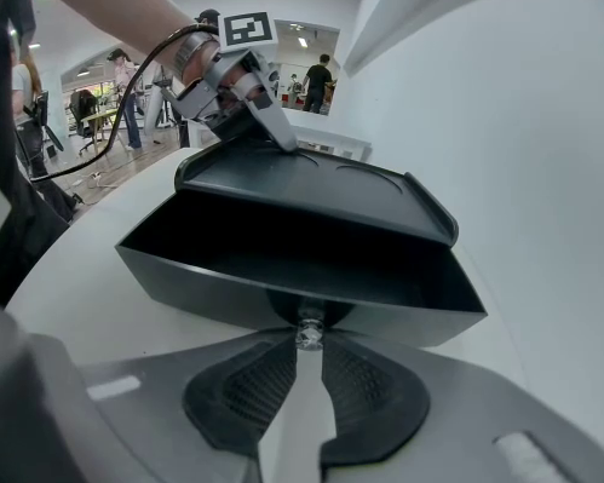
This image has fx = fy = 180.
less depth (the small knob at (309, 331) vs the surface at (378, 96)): The small knob at (309, 331)
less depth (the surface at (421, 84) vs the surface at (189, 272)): The surface at (189, 272)
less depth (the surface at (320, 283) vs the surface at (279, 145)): The surface at (320, 283)
